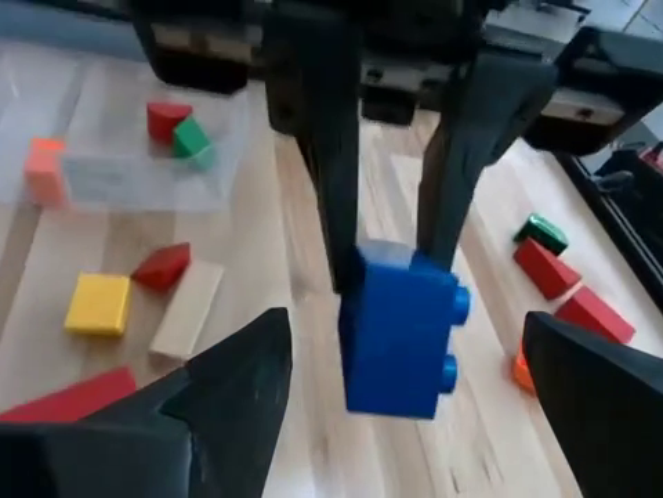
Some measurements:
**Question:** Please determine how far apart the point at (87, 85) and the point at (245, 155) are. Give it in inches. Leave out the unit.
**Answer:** 6.5

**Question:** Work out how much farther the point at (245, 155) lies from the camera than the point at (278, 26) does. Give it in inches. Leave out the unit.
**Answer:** 12.6

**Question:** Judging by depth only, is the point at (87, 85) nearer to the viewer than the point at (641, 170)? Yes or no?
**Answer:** yes

